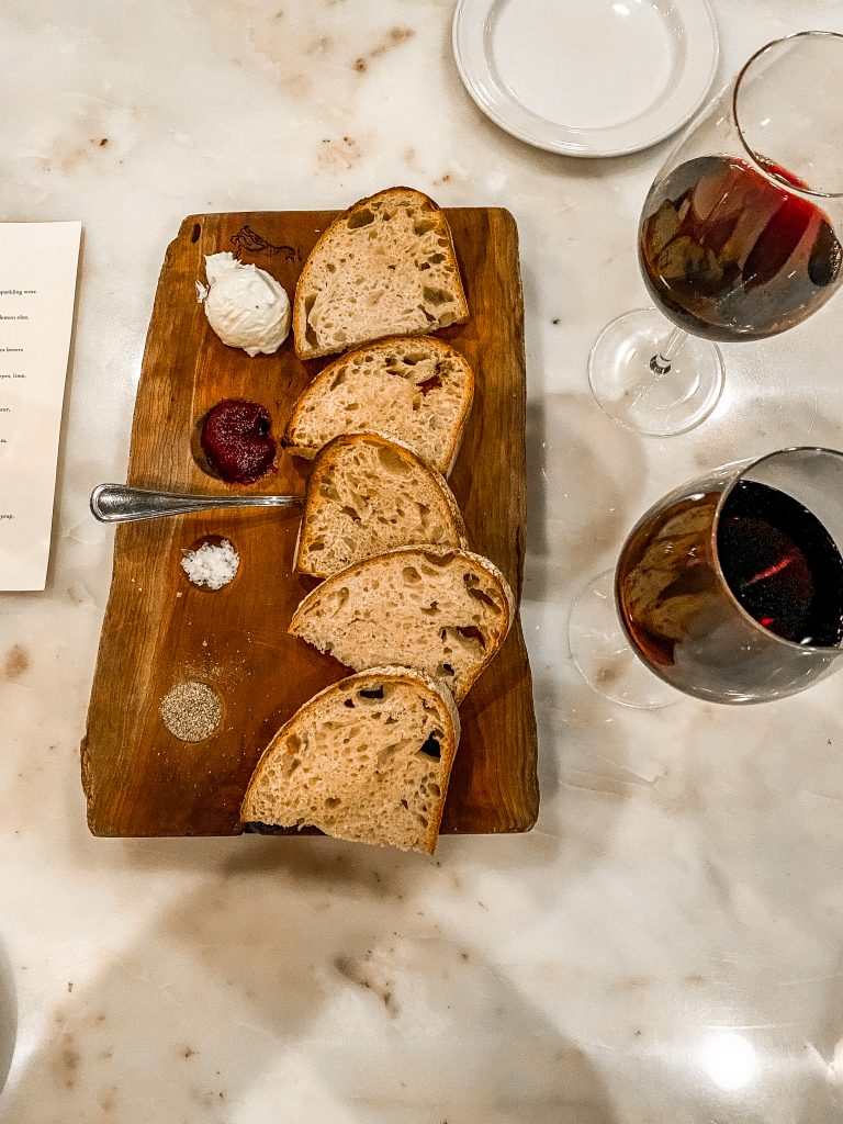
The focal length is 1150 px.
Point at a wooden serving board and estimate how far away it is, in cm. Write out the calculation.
Pixel: (262, 541)
Opposite edges: (203, 833), (447, 213)
Size in the image = √((447 − 203)² + (833 − 213)²) = 666 px
Actual size ≈ 37.6 cm
Distance from the camera = focal length × actual size ÷ size in the image = 1150 × 37.6 ÷ 666 = 64.9 cm
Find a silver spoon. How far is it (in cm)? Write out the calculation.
Pixel: (168, 503)
Opposite edges: (91, 505), (302, 498)
Size in the image = √((302 − 91)² + (505 − 498)²) = 211 px
Actual size ≈ 11.8 cm
Distance from the camera = focal length × actual size ÷ size in the image = 1150 × 11.8 ÷ 211 = 64.3 cm
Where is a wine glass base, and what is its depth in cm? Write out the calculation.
Pixel: (649, 385)
Opposite edges: (594, 346), (714, 407)
Size in the image = √((714 − 594)² + (407 − 346)²) = 135 px
Actual size ≈ 8.3 cm
Distance from the camera = focal length × actual size ÷ size in the image = 1150 × 8.3 ÷ 135 = 70.7 cm
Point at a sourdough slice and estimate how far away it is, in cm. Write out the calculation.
Pixel: (413, 614)
Opposite edges: (293, 614), (514, 614)
Size in the image = 514 − 293 = 221 px
Actual size ≈ 11.8 cm
Distance from the camera = focal length × actual size ÷ size in the image = 1150 × 11.8 ÷ 221 = 61.4 cm
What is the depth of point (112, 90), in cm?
77.5
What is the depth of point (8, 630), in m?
0.687
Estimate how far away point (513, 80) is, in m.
0.739
